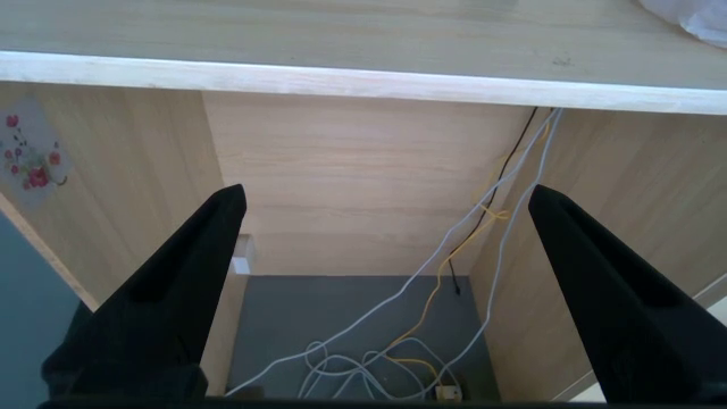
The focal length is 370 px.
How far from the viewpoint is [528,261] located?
0.898 meters

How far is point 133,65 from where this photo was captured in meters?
0.227

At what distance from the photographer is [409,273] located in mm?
1242

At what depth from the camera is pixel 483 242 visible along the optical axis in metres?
1.120

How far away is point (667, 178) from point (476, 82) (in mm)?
484

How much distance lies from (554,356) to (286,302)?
736 mm

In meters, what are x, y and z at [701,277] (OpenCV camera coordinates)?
(0.457, 0.089, 0.499)

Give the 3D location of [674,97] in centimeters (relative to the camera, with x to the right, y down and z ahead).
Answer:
(22.1, -8.2, 26.2)

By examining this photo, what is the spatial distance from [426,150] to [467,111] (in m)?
0.126

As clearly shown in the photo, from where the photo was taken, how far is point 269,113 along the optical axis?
78.1cm

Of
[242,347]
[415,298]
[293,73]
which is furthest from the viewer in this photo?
[415,298]

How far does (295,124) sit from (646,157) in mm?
643

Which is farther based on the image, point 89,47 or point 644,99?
point 644,99

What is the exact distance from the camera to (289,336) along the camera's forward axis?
42.57 inches

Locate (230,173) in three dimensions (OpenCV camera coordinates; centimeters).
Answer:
(-32.0, -9.2, 89.0)

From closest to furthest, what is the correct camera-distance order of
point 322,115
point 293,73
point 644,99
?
point 293,73 → point 644,99 → point 322,115

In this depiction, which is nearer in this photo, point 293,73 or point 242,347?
point 293,73

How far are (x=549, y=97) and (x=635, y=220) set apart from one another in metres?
0.477

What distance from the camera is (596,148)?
68.4 centimetres

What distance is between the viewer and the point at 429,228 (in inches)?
42.78

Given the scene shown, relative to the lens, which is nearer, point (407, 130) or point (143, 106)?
point (143, 106)

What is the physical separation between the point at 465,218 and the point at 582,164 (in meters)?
0.371

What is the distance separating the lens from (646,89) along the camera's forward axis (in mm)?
257
